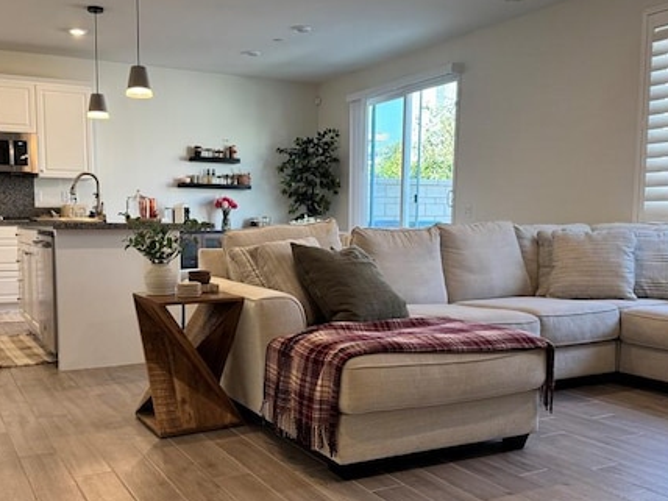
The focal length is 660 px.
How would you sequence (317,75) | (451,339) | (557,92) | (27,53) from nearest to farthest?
(451,339) < (557,92) < (27,53) < (317,75)

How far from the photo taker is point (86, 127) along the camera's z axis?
274 inches

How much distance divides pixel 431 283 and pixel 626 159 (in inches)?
79.2

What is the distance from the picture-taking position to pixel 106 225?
4.19 meters

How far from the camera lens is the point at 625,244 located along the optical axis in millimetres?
4367

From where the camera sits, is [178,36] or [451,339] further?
[178,36]

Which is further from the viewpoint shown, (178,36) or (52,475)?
(178,36)

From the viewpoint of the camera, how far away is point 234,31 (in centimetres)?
612

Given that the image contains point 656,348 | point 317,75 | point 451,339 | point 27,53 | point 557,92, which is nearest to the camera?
point 451,339

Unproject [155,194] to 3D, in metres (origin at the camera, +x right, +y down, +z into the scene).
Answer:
(-2.05, -0.64, 7.53)

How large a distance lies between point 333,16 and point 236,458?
163 inches

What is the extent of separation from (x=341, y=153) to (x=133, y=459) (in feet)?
19.5

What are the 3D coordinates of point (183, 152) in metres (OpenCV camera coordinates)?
(-1.76, -1.15, 7.72)

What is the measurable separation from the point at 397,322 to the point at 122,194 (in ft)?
16.8

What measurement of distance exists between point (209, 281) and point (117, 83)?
15.5 feet

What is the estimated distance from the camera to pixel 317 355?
2532 mm

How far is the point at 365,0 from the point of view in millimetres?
5279

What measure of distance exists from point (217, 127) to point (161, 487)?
6.12 m

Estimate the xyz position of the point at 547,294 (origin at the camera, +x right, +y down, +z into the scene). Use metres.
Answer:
(1.38, 0.29, 4.40)

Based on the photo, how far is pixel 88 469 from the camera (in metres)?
2.50

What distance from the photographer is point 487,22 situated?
5.98 meters

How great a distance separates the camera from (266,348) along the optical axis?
2.88m
